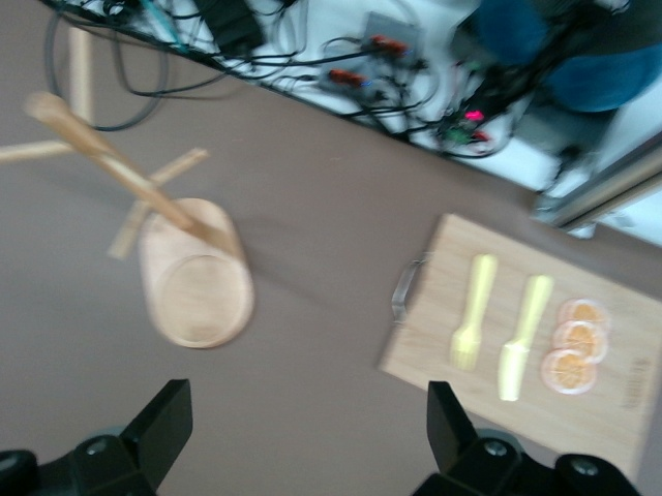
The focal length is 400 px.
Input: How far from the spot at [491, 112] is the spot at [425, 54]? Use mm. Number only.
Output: 150
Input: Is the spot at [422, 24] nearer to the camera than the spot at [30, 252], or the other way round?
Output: spot at [30, 252]
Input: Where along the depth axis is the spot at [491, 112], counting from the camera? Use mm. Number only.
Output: 612
